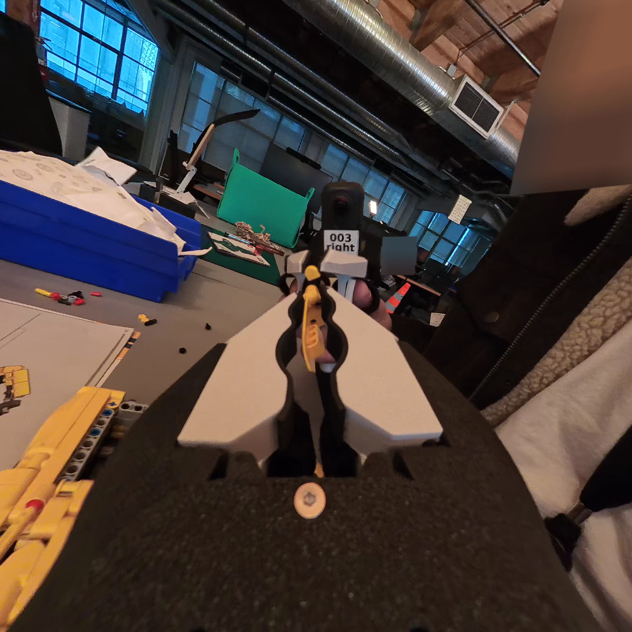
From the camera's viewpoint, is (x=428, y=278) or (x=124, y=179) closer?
(x=124, y=179)

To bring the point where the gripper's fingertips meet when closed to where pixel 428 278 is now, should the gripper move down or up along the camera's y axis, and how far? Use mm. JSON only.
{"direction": "up", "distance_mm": 631}

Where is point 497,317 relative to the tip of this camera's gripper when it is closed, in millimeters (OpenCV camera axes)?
(181, 16, 112)

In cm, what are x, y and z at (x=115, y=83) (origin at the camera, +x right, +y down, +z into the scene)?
(-372.6, -431.8, 491.6)

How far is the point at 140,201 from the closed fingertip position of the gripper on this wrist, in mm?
521

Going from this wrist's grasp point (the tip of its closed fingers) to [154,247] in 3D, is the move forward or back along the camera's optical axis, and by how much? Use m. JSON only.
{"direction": "forward", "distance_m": 0.210}

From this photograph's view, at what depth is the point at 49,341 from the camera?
263 mm

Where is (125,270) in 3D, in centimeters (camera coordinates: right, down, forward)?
(-26.8, -6.4, 37.3)

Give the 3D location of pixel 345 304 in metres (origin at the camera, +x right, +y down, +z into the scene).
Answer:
(0.013, -0.005, 0.118)

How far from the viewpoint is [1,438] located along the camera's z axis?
17.7cm

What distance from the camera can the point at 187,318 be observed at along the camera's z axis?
15.98 inches

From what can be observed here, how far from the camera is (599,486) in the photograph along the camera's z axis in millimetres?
186

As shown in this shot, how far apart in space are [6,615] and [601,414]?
0.332 metres

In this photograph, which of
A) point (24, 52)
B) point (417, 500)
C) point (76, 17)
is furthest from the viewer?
point (76, 17)

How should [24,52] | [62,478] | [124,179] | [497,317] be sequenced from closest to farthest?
1. [62,478]
2. [497,317]
3. [124,179]
4. [24,52]

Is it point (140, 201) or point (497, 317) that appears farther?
point (140, 201)

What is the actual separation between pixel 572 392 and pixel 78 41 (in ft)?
25.390

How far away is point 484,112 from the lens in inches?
123.94

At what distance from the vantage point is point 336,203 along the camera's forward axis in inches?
11.09

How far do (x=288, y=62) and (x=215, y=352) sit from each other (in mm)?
5723

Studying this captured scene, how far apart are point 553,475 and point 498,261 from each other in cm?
19.6

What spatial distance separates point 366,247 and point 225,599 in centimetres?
146.6

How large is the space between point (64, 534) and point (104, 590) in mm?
108

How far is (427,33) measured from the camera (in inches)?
112.85

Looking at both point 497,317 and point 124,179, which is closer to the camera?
point 497,317

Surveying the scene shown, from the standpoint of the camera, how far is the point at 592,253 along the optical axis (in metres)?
0.218

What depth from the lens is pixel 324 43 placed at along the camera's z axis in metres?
3.798
